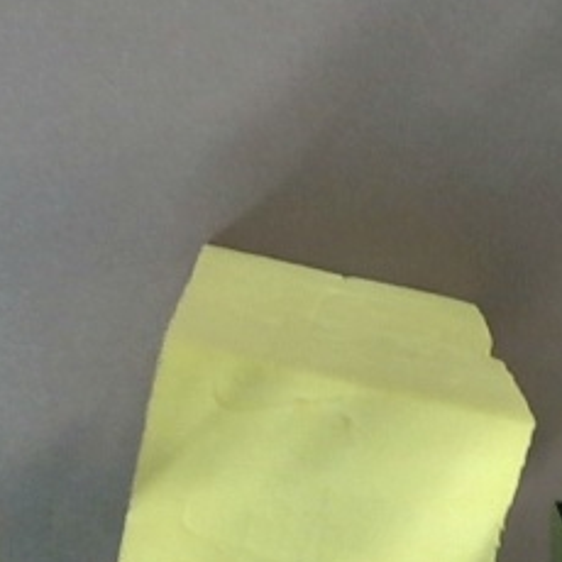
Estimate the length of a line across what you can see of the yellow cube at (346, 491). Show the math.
Actual size ~ 5.7 cm
Opposite edges: (142, 447), (502, 526)
Apparent size = sqrt((502 - 142)**2 + (526 - 447)**2) = 369 px
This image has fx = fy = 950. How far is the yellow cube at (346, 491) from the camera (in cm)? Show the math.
Distance from the camera = focal length * actual size / apparent size = 950 * 5.7 / 369 = 14.7 cm
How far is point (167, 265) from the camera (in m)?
0.207
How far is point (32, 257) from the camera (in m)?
0.206
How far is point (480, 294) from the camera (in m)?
0.209
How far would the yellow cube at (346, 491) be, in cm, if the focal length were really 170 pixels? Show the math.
Distance from the camera = focal length * actual size / apparent size = 170 * 5.7 / 369 = 2.6 cm
